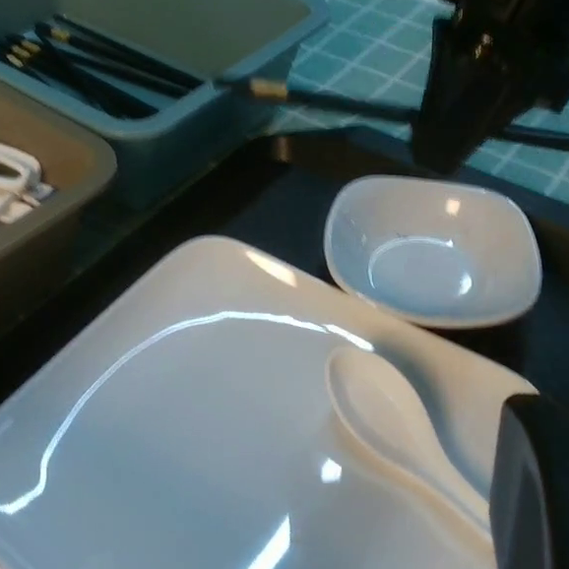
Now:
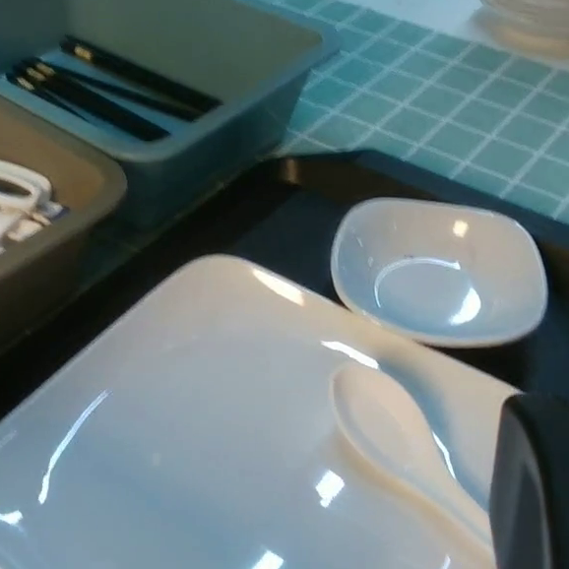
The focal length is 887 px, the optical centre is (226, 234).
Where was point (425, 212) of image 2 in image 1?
[418, 189]
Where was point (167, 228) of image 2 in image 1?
[159, 208]
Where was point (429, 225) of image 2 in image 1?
[422, 204]
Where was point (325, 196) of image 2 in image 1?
[317, 174]
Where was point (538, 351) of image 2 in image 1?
[533, 332]
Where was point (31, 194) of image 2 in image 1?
[20, 175]
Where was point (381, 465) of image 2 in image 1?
[379, 448]
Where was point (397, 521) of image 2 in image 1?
[395, 504]
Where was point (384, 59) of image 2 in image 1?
[373, 32]
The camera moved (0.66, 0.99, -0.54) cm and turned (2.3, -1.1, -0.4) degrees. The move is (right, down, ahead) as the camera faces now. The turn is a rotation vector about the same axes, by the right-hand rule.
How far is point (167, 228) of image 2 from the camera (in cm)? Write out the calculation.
Same point in image 1: (159, 208)
Lens distortion: small
With the camera's turn undone = (159, 208) rotated by (-2.3, 1.1, 0.4) degrees = (176, 243)
Disparity in y = 243 - 228 = 15 px
Pixels from centre = 243 - 234 = 9 px
Depth = (focal length × move down - pixels from centre × move ahead) / disparity = (887 × 0.99 - 9 × (-0.54)) / 15 = (878.13 - (-4.86)) / 15 = 882.99 / 15 = 58.9 cm
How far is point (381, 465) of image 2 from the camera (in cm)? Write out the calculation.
Same point in image 1: (379, 448)
Lens distortion: small
With the camera's turn undone = (379, 448) rotated by (-2.3, 1.1, 0.4) degrees = (397, 488)
Disparity in y = 488 - 465 = 23 px
Pixels from centre = 488 - 234 = 254 px
Depth = (focal length × move down - pixels from centre × move ahead) / disparity = (887 × 0.99 - 254 × (-0.54)) / 23 = (878.13 - (-137.16)) / 23 = 1015.29 / 23 = 44.1 cm
